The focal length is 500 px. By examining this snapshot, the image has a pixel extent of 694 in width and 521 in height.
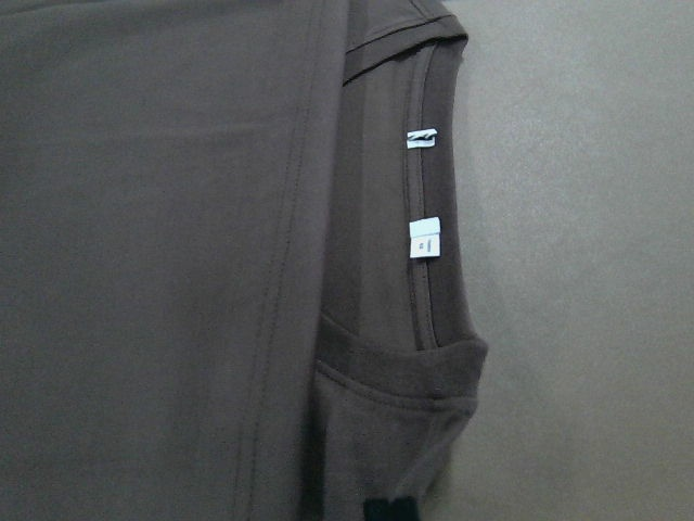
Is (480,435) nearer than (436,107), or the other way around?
(480,435)

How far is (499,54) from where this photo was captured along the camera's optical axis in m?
0.258

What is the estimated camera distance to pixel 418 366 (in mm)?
191

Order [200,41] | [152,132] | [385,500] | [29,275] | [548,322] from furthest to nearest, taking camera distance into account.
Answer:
[200,41], [152,132], [29,275], [548,322], [385,500]

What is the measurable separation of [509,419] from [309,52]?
21.1 cm

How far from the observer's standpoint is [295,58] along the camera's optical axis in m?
0.275

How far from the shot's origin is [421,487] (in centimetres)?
17.3

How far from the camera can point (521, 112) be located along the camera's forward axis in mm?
241

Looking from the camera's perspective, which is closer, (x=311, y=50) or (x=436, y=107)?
(x=436, y=107)

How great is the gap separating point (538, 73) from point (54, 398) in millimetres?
267

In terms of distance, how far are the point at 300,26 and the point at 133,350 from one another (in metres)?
0.196

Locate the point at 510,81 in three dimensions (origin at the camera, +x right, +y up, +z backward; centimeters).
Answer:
(8.1, 8.8, -25.0)

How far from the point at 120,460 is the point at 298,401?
7.3cm

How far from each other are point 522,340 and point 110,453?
0.166 metres

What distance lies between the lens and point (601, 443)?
17.5 cm

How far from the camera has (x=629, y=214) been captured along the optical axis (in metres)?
0.211

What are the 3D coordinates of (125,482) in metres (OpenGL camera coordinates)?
(-0.084, -0.084, -0.189)

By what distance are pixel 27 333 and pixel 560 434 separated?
22.4cm

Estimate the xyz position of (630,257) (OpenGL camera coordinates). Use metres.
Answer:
(0.114, 0.000, -0.203)

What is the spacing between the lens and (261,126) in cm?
25.7

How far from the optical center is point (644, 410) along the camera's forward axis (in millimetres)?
178

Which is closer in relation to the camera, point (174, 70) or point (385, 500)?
point (385, 500)

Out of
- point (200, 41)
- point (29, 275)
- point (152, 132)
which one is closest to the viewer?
point (29, 275)
